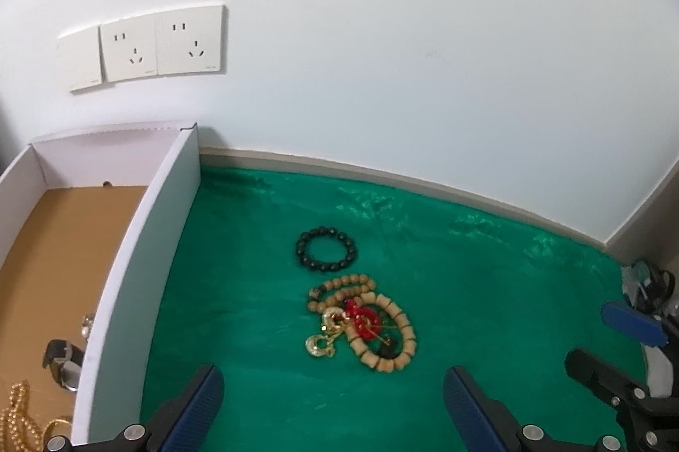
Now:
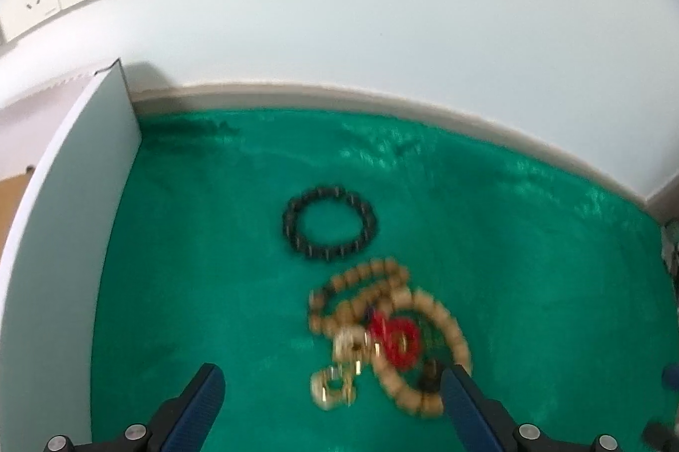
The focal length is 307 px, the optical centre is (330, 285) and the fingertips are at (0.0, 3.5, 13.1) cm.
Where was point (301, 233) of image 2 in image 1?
[307, 254]
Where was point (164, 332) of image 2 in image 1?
[216, 303]
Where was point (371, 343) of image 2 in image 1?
[346, 319]
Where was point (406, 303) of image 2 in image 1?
[371, 300]
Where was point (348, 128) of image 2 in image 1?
[342, 190]
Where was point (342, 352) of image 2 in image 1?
[328, 321]
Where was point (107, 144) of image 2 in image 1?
[186, 180]
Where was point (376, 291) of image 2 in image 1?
[352, 291]
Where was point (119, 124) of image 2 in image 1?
[192, 168]
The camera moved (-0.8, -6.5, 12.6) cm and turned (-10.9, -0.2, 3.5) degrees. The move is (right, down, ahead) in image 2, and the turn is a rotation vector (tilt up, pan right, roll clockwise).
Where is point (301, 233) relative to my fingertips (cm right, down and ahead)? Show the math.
In image 1: (307, 254)
Lens distortion: small
Corrected for the turn = (307, 254) rotated by (10.9, 0.2, -3.5) degrees = (303, 195)
Shift in y = 195 - 233 = -38 px
Pixels from centre = 195 - 285 = -90 px
Depth = (focal length * move down - pixels from centre * move ahead) / shift = (307 * (-6.5) - (-90) * 12.6) / (-38) = (-1995.5 - (-1134)) / (-38) = -861.5 / (-38) = 22.7 cm
Right of the camera = (x - centre x) * depth / focal length = (301 - 330) * 22.7 / 307 = -2.1 cm
Down from the camera = (y - centre y) * depth / focal length = (233 - 285) * 22.7 / 307 = -3.8 cm
From the fingertips = (right, down, depth) - fingertips = (-2.1, -3.8, 22.7) - (0.0, 3.5, 13.1) = (-2.1, -7.3, 9.6) cm
If I closed now, would that point be between the fingertips? no
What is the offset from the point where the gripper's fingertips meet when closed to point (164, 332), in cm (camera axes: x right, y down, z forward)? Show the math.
In image 1: (216, 303)
Lens distortion: significant, but it mostly cancels in the depth
Corrected for the turn = (216, 303) rotated by (10.9, 0.2, -3.5) degrees = (216, 251)
Shift in y = 251 - 332 = -81 px
Pixels from centre = 251 - 285 = -34 px
Depth = (focal length * move down - pixels from centre * move ahead) / shift = (307 * (-6.5) - (-34) * 12.6) / (-81) = (-1995.5 - (-428.4)) / (-81) = -1567.1 / (-81) = 19.3 cm
Right of the camera ~ -11.8 cm
Down from the camera ~ 3.3 cm
From the fingertips = (right, down, depth) - fingertips = (-11.8, 3.3, 19.3) - (0.0, 3.5, 13.1) = (-11.8, -0.2, 6.2) cm
If I closed now, would that point be between the fingertips? no
